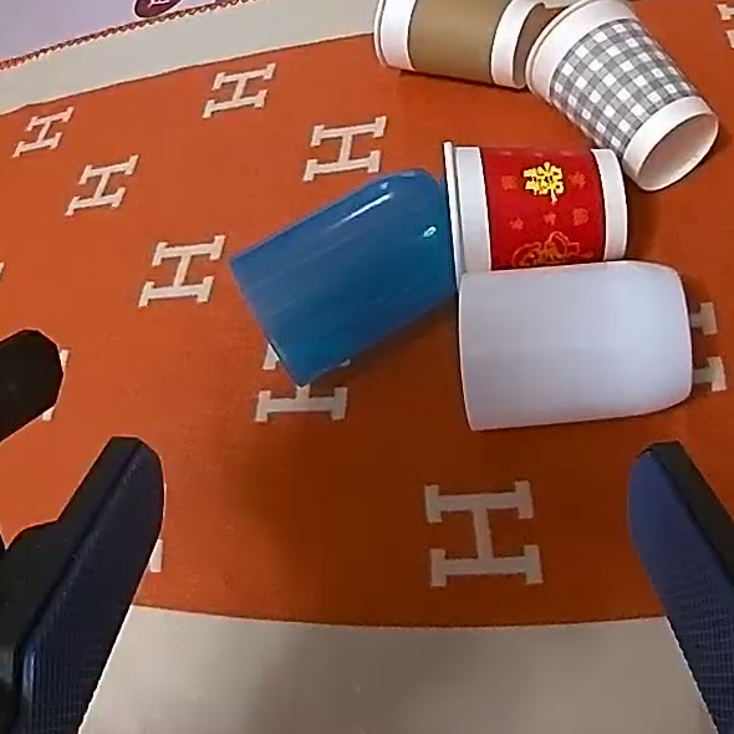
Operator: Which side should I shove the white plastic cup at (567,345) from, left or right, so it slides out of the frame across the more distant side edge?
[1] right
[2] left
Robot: [1] right
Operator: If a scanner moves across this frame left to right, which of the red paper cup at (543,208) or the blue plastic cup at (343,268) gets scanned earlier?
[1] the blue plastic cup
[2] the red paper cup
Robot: [1] the blue plastic cup
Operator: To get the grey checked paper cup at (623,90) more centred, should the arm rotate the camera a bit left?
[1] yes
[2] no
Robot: [2] no
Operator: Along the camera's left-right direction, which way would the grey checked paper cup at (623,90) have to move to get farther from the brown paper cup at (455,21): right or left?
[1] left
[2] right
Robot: [2] right
